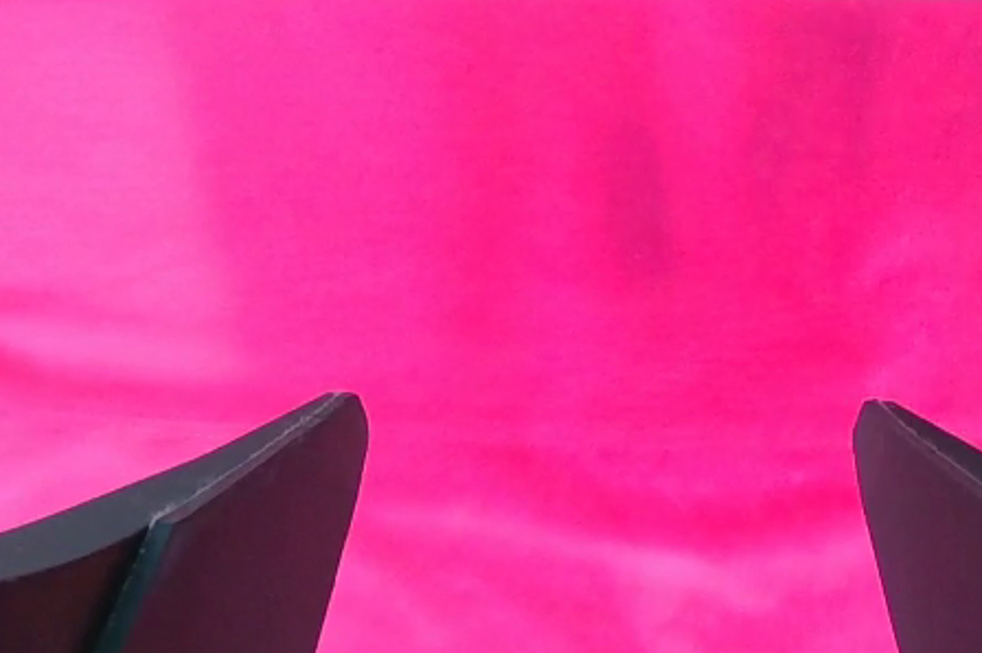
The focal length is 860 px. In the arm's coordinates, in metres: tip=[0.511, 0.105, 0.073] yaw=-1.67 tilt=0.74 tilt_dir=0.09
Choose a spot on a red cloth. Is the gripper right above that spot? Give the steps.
Red cloth: pixel (612, 246)
Spot straight below the gripper: (649, 350)
Gap right in the image ≈ -0.010 m
Gap up in the image ≈ 0.025 m
Image right, in the arm's axes = (cos(yaw), sin(yaw)) = (cos(-1.67), sin(-1.67)) = (-0.099, -0.995)
Image up, in the arm's axes = (-sin(yaw), cos(yaw)) = (0.995, -0.099)
Move = gap right * image right + gap up * image up = -0.010 * (-0.099, -0.995) + 0.025 * (0.995, -0.099) = (0.026, 0.007) m
Target = tip + move = (0.511, 0.105) + (0.026, 0.007) = (0.537, 0.112) m
Length of the move = sqrt(0.026^2 + 0.007^2) = 0.027 m
Lined up (within 0.02 m)? 0.027 >= 0.02, so no
